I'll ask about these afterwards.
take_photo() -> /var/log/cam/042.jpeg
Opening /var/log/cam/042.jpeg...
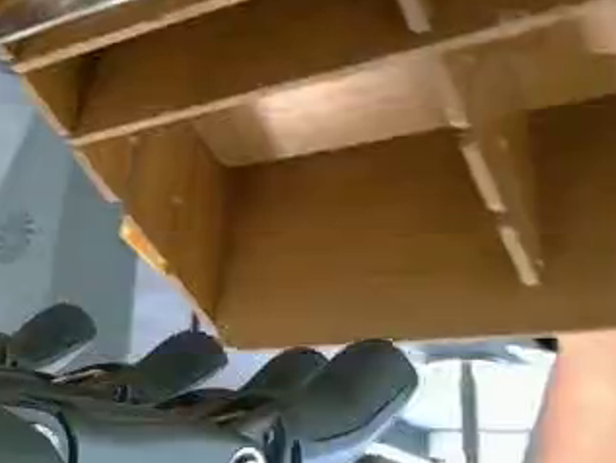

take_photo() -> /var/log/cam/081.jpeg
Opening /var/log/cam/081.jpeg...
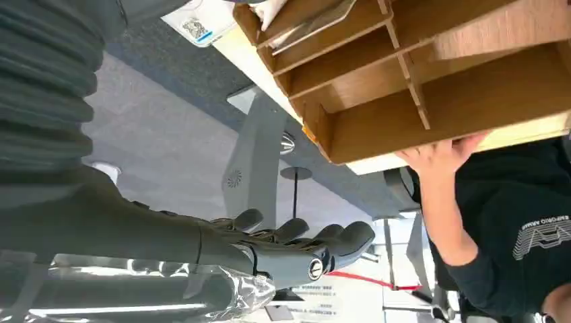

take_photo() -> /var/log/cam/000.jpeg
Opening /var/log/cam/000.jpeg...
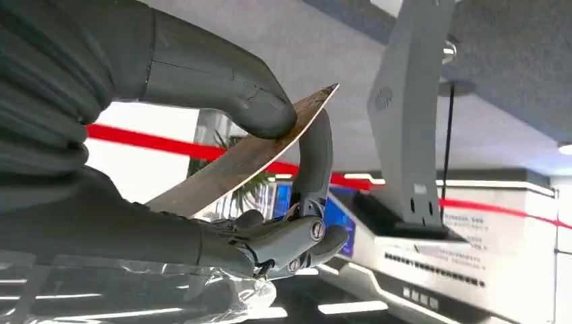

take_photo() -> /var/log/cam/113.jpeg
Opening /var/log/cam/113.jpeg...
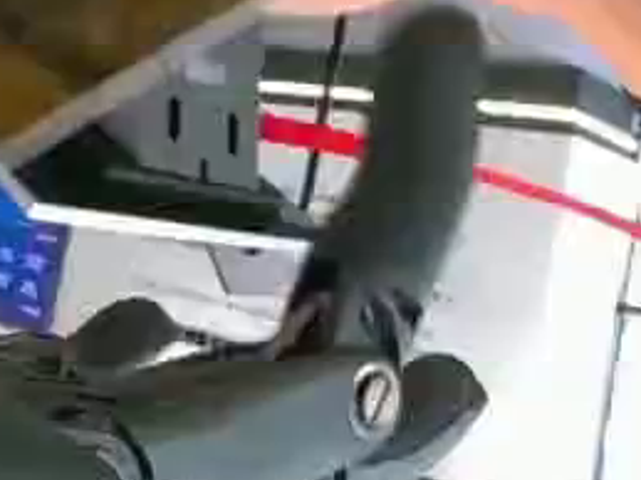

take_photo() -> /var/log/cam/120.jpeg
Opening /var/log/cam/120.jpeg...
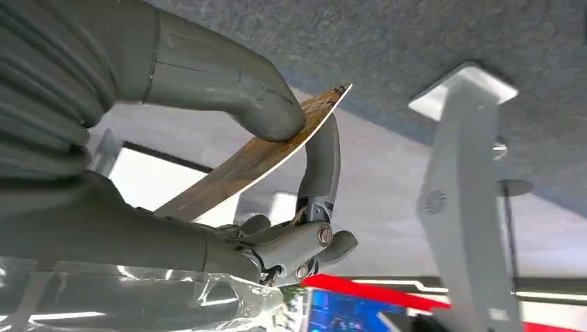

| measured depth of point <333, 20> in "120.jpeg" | 108.1 cm |
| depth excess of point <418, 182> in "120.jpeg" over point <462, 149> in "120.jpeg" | 109.7 cm |
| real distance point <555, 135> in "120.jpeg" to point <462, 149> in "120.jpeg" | 79.1 cm |
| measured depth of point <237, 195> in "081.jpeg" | 134.7 cm |
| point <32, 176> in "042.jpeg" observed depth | 134.5 cm |
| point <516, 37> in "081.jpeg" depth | 20.6 cm |
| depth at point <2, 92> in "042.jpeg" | 191.6 cm |
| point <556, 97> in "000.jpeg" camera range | 210.8 cm |
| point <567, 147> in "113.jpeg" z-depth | 555.4 cm |
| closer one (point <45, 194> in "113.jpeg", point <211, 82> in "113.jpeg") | Point <45, 194> in "113.jpeg" |
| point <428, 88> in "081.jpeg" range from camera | 26.8 cm |
